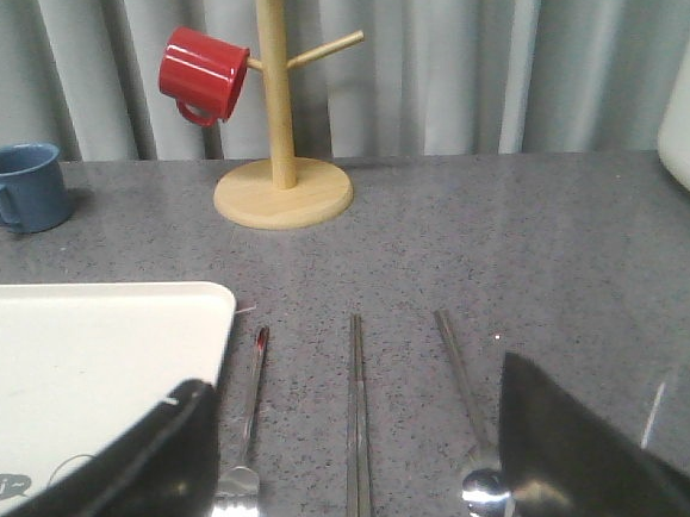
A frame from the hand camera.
To center the spoon at (488,497) on the tool axis, the gripper moves three inches to the right and seven inches down.
Along where the gripper points, the separation between its tips and the fork is six inches.
Relative to the gripper, the fork is on the left.
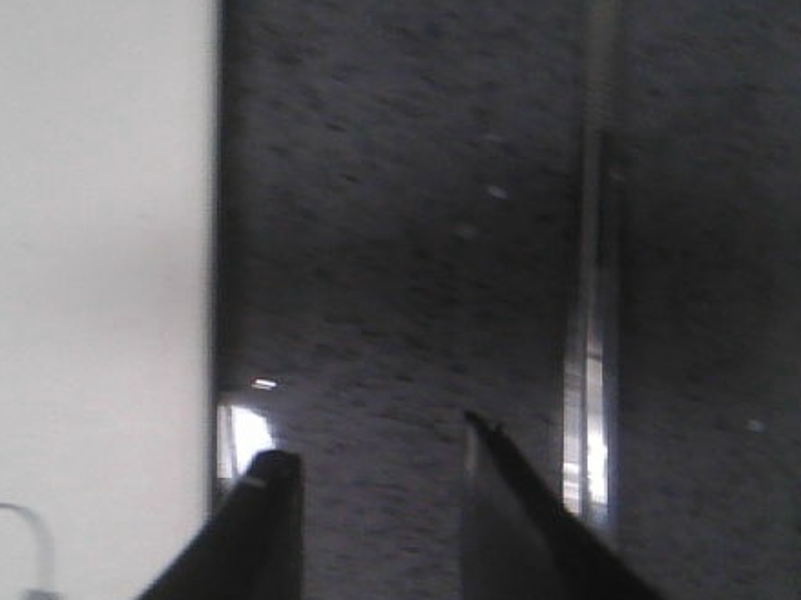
To center the white plate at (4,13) on the tool axis, the gripper moves four inches to the left and two inches up.
Along where the gripper points, the separation between its tips and the white plate is five inches.
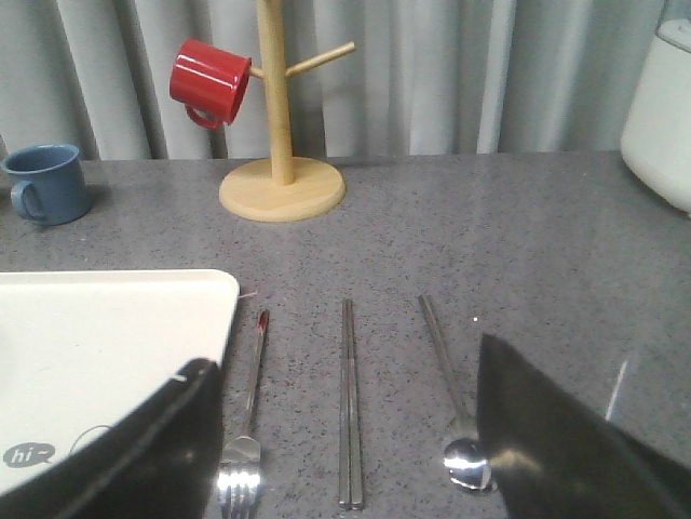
To center the fork on the tool axis, the gripper moves three inches to the left and seven inches down.
Along where the gripper points, the separation between its tips and the white plate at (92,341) is eleven inches.
